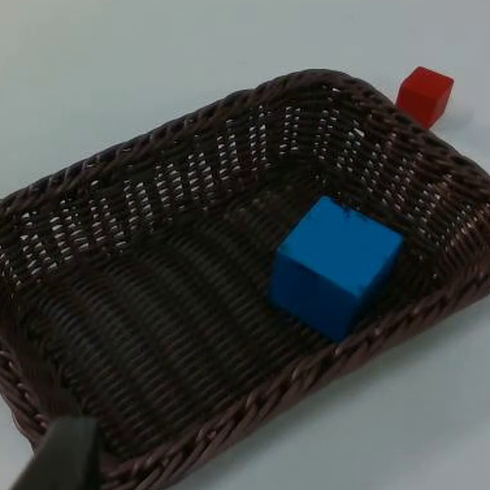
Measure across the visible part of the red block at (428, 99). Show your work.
Physical span ≈ 3.7 cm
Opposite edges: (399, 88), (446, 106)
Apparent span = √((446 − 399)² + (106 − 88)²) = 50 px
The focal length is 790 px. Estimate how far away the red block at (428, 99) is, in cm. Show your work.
Depth = focal length × physical span / apparent span = 790 × 3.7 / 50 = 58.5 cm
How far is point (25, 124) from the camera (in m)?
0.61
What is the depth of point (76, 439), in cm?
10.4
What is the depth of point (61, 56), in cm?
66.6
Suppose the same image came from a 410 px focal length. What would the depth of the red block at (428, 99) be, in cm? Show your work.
Depth = focal length × physical span / apparent span = 410 × 3.7 / 50 = 30.3 cm
